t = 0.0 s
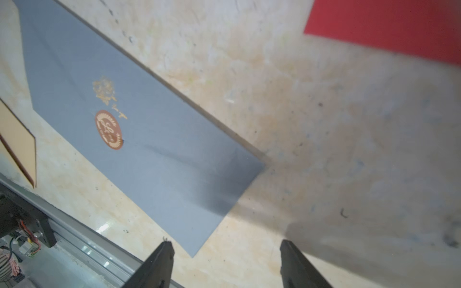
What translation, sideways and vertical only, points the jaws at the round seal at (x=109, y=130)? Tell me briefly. Move 9.6 centimeters to the left and 4.5 centimeters up.
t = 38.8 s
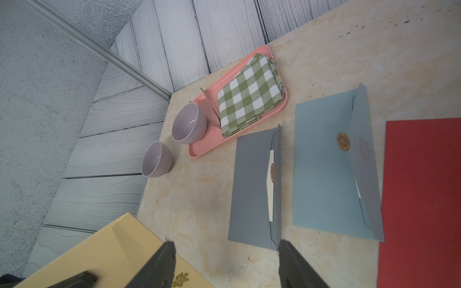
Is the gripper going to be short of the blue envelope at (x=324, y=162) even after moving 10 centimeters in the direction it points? Yes
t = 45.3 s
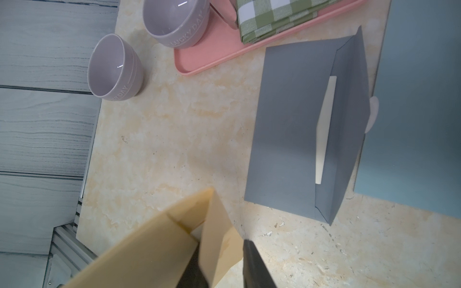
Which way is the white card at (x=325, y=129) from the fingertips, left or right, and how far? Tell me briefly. Just about 12.5 centimeters to the right.
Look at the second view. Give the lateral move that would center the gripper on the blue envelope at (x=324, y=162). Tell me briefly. I'd say 16.0 centimeters to the right.
